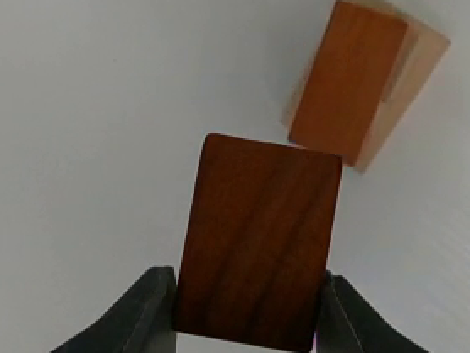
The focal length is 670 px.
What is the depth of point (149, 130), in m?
0.369
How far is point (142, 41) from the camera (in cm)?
35.9
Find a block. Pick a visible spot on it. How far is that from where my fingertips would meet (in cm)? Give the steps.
Where the fingertips would meet: at (241, 285), depth ≈ 14.9 cm
Block: at (259, 238), depth ≈ 13.8 cm
Forward = object depth - fingertip depth = 13.8 - 14.9 = -1.1 cm
Right of the fingertips ≈ 0.4 cm
Down from the fingertips ≈ -1.1 cm
Total distance = sqrt(forward^2 + right^2 + down^2) = sqrt((-1.1)^2 + 0.4^2 + (-1.1)^2) = 1.6 cm
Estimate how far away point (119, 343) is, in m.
0.098
